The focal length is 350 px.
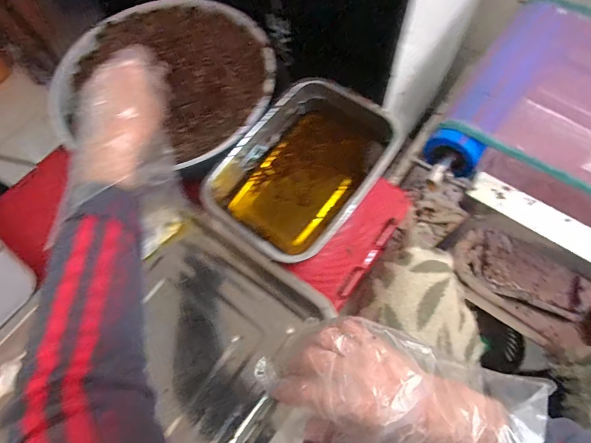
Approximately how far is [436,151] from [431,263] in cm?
15.3

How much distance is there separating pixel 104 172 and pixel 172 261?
15.2cm

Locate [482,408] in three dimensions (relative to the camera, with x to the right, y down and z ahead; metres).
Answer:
(0.141, 0.142, 0.262)

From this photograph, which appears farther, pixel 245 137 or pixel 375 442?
pixel 245 137

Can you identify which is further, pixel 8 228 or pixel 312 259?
pixel 8 228

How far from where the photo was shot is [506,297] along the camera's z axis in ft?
1.93

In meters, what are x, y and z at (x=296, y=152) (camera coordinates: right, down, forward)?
(0.002, -0.090, 0.453)

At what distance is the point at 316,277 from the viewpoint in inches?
15.57

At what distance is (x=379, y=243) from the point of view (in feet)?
1.36

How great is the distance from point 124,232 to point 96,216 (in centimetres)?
2.5

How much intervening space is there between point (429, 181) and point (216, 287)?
29.6cm

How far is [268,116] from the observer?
403 millimetres

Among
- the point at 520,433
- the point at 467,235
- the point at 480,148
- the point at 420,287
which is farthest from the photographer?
the point at 467,235

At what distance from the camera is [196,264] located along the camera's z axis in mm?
412

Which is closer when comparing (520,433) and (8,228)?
(520,433)

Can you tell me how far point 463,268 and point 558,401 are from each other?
221 mm

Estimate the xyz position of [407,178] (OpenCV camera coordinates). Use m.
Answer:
(0.208, -0.080, 0.646)

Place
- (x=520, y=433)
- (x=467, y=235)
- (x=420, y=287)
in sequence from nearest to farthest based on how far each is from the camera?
(x=520, y=433) → (x=420, y=287) → (x=467, y=235)

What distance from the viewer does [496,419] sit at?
25.8 centimetres

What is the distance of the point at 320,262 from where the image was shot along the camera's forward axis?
1.308ft

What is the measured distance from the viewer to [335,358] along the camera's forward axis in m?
0.27

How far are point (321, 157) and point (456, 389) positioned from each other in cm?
29.3

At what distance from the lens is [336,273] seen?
39.7 centimetres
